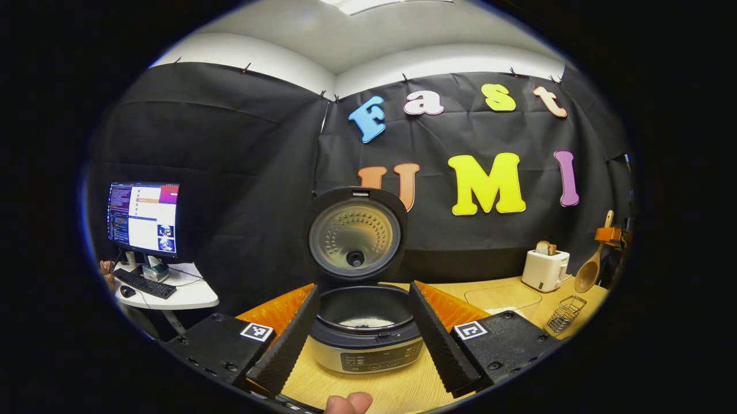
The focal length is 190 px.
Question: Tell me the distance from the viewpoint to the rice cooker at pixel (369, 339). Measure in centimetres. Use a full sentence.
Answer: The camera depth at the rice cooker at pixel (369, 339) is 16.6 cm.

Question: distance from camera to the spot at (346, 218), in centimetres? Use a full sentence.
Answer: Seen from the camera, the spot at (346, 218) lies at a depth of 33.5 cm.

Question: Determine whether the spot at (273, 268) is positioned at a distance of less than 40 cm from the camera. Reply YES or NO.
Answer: NO.

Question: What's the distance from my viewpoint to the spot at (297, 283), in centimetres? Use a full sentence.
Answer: The spot at (297, 283) sits 86.2 cm from the camera.

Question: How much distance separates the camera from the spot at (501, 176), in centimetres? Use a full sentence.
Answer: The distance from the camera to the spot at (501, 176) is 57.3 cm.

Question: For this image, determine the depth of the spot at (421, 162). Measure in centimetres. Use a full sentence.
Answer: The distance from the camera to the spot at (421, 162) is 77.7 cm.

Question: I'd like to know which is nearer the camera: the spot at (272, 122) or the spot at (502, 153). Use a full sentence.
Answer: Of the spot at (502, 153) and the spot at (272, 122), the one nearer the lens is the spot at (502, 153).

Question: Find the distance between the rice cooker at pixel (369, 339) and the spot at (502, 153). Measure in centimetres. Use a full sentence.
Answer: The direct distance between the rice cooker at pixel (369, 339) and the spot at (502, 153) works out to 81.1 cm.

